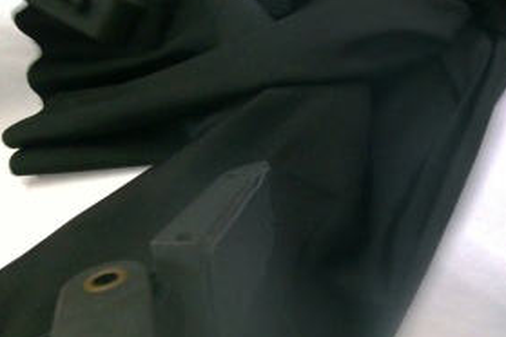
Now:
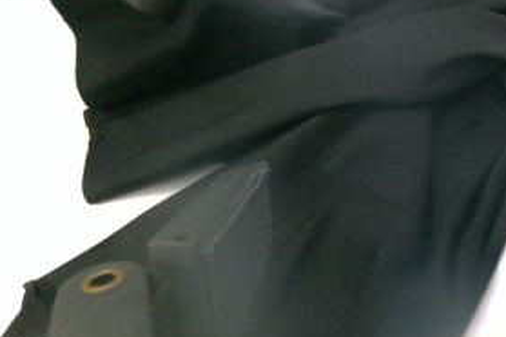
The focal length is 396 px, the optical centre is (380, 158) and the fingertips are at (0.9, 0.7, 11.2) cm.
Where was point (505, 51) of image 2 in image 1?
[441, 29]
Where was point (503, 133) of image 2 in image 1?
[441, 117]
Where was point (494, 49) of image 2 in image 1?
[429, 26]
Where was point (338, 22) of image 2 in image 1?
[277, 18]
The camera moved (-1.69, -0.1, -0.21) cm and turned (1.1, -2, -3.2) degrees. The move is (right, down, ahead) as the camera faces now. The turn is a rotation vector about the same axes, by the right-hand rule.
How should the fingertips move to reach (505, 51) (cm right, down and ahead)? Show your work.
Same point in image 1: (441, 29)
Lens distortion: small
Corrected for the turn = (441, 29) rotated by (-1.1, 2, 3.2) degrees = (462, 41)
Disparity in x = 462 - 505 = -43 px
Pixels from centre = 462 - 380 = 82 px
Depth = (focal length * move right - pixels from centre * move ahead) / disparity = (396 * (-1.69) - 82 * (-0.21)) / (-43) = (-669.24 - (-17.22)) / (-43) = -652.02 / (-43) = 15.2 cm
Right of the camera = (x - centre x) * depth / focal length = (505 - 380) * 15.2 / 396 = 4.8 cm
Down from the camera = (y - centre y) * depth / focal length = (51 - 158) * 15.2 / 396 = -4.1 cm
Offset = (right, down, depth) - fingertips = (4.8, -4.1, 15.2) - (0.9, 0.7, 11.2) = (3.9, -4.8, 4.0) cm
Between the fingers? no
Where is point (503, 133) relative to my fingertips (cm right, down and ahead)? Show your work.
Same point in image 1: (441, 117)
Lens distortion: small
Corrected for the turn = (441, 117) rotated by (-1.1, 2, 3.2) degrees = (457, 128)
Disparity in x = 457 - 503 = -46 px
Pixels from centre = 457 - 380 = 77 px
Depth = (focal length * move right - pixels from centre * move ahead) / disparity = (396 * (-1.69) - 77 * (-0.21)) / (-46) = (-669.24 - (-16.17)) / (-46) = -653.07 / (-46) = 14.2 cm
Right of the camera = (x - centre x) * depth / focal length = (503 - 380) * 14.2 / 396 = 4.4 cm
Down from the camera = (y - centre y) * depth / focal length = (133 - 158) * 14.2 / 396 = -0.9 cm
Offset = (right, down, depth) - fingertips = (4.4, -0.9, 14.2) - (0.9, 0.7, 11.2) = (3.5, -1.6, 3.0) cm
Between the fingers? no
